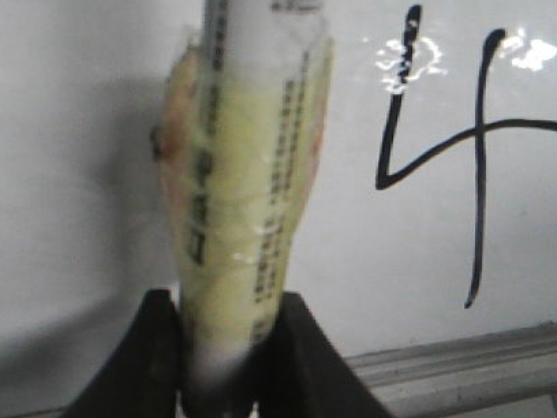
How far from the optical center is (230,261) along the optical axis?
9.6 centimetres

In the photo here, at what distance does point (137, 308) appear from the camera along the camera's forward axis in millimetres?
131

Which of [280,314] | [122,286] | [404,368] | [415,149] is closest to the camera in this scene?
[280,314]

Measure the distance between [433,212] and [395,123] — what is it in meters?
0.025

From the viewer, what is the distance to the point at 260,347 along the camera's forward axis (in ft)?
0.352

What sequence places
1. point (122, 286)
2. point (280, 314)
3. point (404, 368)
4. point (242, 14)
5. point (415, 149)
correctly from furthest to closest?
point (404, 368)
point (415, 149)
point (122, 286)
point (280, 314)
point (242, 14)

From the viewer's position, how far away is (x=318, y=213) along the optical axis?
5.66 inches

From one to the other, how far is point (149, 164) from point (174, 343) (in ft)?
0.124

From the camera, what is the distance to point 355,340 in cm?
16.0

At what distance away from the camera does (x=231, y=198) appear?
0.295 ft

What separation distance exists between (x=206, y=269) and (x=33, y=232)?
4.1 centimetres

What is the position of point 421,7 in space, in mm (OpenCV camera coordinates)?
(29, -41, 136)

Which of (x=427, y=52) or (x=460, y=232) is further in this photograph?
(x=460, y=232)

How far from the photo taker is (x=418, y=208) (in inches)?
6.07

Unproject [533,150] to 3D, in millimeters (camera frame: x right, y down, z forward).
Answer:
(59, -14, 163)

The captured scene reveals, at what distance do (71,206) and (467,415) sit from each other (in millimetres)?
117

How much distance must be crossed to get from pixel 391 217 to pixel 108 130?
0.067 metres

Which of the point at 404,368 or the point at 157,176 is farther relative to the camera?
the point at 404,368

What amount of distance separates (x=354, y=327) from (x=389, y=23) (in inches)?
2.69

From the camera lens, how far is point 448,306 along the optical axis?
16.9 centimetres

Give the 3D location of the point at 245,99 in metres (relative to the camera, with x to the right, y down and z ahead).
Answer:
(-0.004, -0.014, 0.082)

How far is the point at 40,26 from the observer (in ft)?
0.355

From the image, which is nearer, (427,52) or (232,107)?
(232,107)
